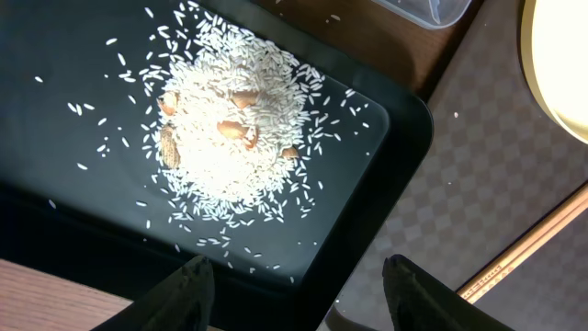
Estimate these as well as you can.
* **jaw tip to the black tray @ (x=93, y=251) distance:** 167 mm.
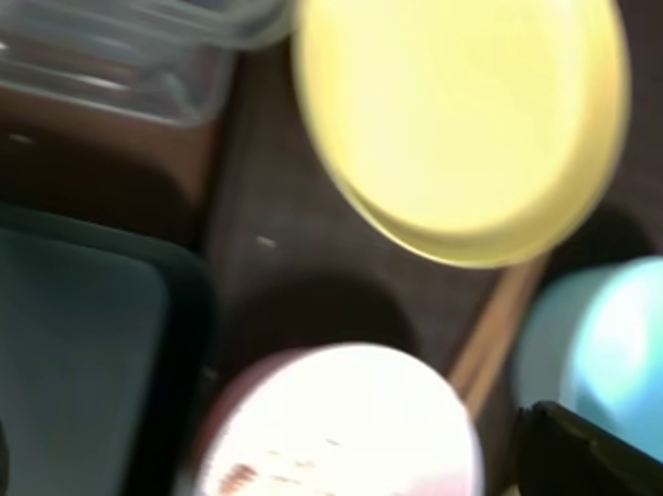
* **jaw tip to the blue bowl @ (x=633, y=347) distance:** 323 mm.
